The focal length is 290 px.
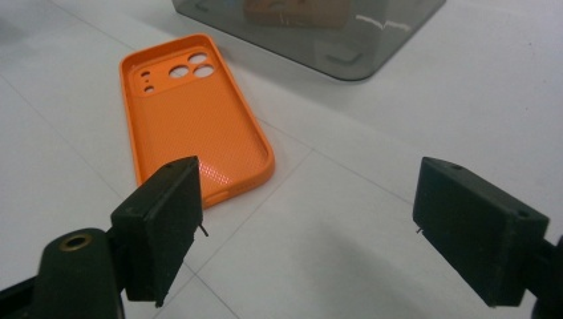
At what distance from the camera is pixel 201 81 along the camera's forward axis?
0.218 m

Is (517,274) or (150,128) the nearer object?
(517,274)

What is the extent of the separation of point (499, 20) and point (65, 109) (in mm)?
355

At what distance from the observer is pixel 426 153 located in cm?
16.4

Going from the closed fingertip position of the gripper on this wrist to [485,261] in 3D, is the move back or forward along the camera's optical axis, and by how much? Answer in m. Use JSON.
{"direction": "back", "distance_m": 0.044}

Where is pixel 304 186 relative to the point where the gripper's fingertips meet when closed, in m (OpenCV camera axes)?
(0.005, 0.007, 0.048)

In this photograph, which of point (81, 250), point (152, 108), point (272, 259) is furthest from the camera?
point (152, 108)

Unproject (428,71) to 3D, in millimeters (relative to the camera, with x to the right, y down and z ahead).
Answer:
(107, -64, 206)

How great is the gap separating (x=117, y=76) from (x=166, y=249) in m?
0.221

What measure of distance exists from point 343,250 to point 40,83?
0.923ft

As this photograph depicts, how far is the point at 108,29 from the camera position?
0.292 m

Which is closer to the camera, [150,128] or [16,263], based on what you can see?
[16,263]

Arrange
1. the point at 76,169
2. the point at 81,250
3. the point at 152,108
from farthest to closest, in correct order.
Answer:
the point at 152,108
the point at 76,169
the point at 81,250

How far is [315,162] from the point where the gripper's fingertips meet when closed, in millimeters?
58

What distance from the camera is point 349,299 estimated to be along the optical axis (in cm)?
12.5

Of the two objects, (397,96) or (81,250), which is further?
(397,96)

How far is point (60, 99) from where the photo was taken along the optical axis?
9.03 inches

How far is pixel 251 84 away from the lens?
218 mm

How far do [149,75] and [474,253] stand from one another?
239 mm

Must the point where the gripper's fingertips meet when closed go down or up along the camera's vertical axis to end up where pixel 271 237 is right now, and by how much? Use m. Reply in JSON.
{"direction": "down", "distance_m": 0.031}

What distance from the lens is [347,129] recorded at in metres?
0.181

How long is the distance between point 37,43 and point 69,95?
0.111 meters

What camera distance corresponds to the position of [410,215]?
0.143 meters

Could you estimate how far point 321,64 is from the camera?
21.5 centimetres

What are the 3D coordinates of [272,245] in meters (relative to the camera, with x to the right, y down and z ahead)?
(-0.004, 0.042, 0.142)

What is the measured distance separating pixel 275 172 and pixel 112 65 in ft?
0.623

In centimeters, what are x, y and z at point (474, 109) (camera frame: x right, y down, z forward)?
(12.3, -3.2, 18.1)
